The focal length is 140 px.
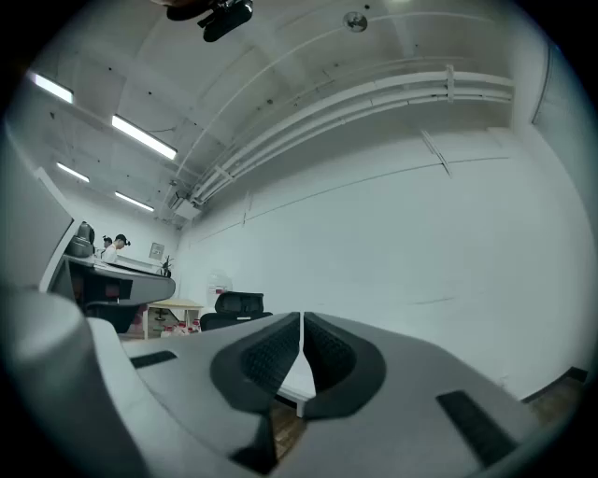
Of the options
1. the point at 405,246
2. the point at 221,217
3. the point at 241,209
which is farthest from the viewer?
the point at 221,217

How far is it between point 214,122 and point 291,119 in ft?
6.026

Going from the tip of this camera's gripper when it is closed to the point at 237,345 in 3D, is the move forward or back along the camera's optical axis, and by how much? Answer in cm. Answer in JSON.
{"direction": "back", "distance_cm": 4.9}

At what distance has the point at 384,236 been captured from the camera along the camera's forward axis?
39.72 inches

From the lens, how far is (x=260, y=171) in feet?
8.232

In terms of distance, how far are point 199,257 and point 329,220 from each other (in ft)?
10.164

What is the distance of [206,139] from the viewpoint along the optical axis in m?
2.185

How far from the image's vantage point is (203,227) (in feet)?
10.891

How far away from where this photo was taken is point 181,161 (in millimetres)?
2451

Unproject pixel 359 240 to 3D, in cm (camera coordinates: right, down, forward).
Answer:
(48.7, -1.0, 111.4)

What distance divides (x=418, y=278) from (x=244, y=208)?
2.458m

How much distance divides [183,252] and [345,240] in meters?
5.034

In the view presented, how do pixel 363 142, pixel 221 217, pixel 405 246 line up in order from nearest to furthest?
pixel 405 246, pixel 363 142, pixel 221 217

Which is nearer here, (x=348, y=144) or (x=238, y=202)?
(x=348, y=144)

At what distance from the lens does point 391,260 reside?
928mm

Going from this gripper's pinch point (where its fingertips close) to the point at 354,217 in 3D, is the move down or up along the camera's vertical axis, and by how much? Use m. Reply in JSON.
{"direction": "up", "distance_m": 0.271}

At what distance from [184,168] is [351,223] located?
3.841 m

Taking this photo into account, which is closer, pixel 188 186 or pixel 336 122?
pixel 336 122

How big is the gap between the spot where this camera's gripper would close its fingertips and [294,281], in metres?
1.260

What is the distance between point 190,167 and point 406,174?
4.218 meters

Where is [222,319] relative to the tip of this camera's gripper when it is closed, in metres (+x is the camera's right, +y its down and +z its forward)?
(-0.485, 0.445, 0.660)

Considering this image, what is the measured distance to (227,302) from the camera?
0.836 m

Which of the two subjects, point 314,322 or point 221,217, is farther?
point 221,217

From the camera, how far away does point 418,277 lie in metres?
0.790

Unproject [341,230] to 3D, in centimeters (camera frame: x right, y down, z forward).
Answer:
(36.8, -10.2, 122.9)

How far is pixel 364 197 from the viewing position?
120.0 centimetres

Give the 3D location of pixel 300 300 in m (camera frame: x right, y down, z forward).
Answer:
(0.002, 0.531, 1.224)
